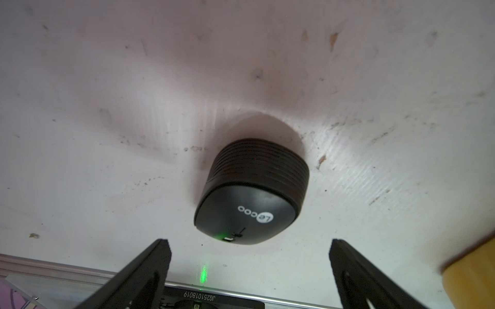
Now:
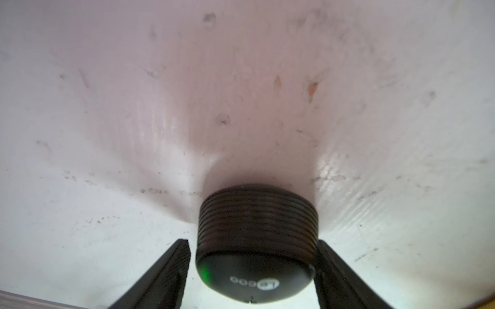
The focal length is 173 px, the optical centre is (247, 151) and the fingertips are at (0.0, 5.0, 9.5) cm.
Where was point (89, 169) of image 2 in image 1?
[141, 132]
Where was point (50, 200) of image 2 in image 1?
[106, 166]
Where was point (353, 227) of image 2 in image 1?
[368, 169]
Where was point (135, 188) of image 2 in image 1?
[180, 147]
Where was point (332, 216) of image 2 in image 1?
[349, 160]
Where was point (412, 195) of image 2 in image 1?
[419, 133]
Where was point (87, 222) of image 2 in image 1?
[135, 185]
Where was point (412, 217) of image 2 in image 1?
[420, 156]
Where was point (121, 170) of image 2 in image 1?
[168, 130]
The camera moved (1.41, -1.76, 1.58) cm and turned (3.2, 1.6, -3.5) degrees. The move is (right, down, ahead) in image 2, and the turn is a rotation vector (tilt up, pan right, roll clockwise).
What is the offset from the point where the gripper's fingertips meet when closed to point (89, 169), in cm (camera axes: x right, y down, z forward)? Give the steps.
Match in image 1: (141, 132)
Lens distortion: small
Without the rotation = (141, 132) rotated by (-3.2, -1.6, 3.5) degrees = (136, 135)
Disparity in x = 136 - 89 = 47 px
Pixels from centre = 136 - 247 = -111 px
Depth = (focal length * move right - pixels from centre * move ahead) / disparity = (173 * 1.41 - (-111) * 1.58) / 47 = (243.93 - (-175.38)) / 47 = 419.31 / 47 = 8.9 cm
Right of the camera = (x - centre x) * depth / focal length = (89 - 247) * 8.9 / 173 = -8.1 cm
Down from the camera = (y - centre y) * depth / focal length = (169 - 151) * 8.9 / 173 = 0.9 cm
From the fingertips = (right, down, depth) - fingertips = (-8.1, 0.9, 8.9) - (0.0, 5.0, 9.5) = (-8.1, -4.1, -0.6) cm
Is that point where the fingertips would close? no
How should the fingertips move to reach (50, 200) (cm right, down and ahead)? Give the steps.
Match in image 1: (106, 166)
Lens distortion: small
Without the rotation = (106, 166) rotated by (-3.2, -1.6, 3.5) degrees = (96, 167)
Disparity in x = 96 - 50 = 46 px
Pixels from centre = 96 - 247 = -151 px
Depth = (focal length * move right - pixels from centre * move ahead) / disparity = (173 * 1.41 - (-151) * 1.58) / 46 = (243.93 - (-238.58)) / 46 = 482.51 / 46 = 10.5 cm
Right of the camera ~ -12.0 cm
Down from the camera ~ 2.8 cm
From the fingertips = (right, down, depth) - fingertips = (-12.0, 2.8, 10.5) - (0.0, 5.0, 9.5) = (-12.0, -2.2, 1.0) cm
Is that point where the fingertips would close? no
